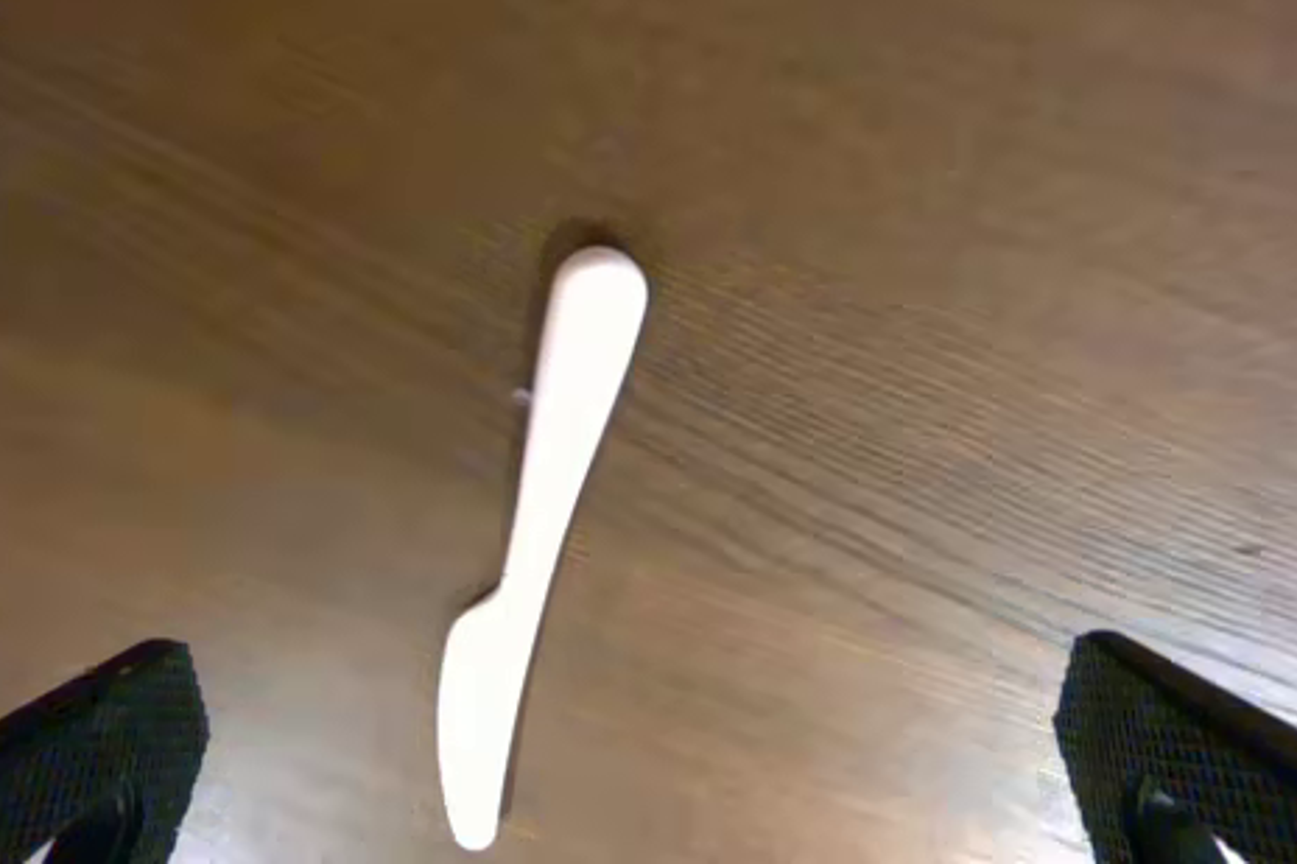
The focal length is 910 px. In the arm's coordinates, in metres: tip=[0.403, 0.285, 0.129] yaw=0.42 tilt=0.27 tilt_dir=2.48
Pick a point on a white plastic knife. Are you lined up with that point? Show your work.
White plastic knife: at (538, 515)
Where the gripper would land: (705, 378)
Gap right in the picture ≈ -0.044 m
Gap up in the picture ≈ -0.039 m
Picture right, in the arm's axes = (cos(yaw), sin(yaw)) = (cos(0.42), sin(0.42)) = (0.913, 0.408)
Picture up, in the arm's axes = (-sin(yaw), cos(yaw)) = (-0.408, 0.913)
Move = gap right * picture right + gap up * picture up = -0.044 * (0.913, 0.408) + (-0.039) * (-0.408, 0.913) = (-0.024, -0.054) m
New position = tip + move = (0.403, 0.285) + (-0.024, -0.054) = (0.379, 0.231) m
Distance to move = sqrt((-0.024)^2 + (-0.054)^2) = 0.059 m
Lined up (within 0.02 m)? 0.059 >= 0.02, so no
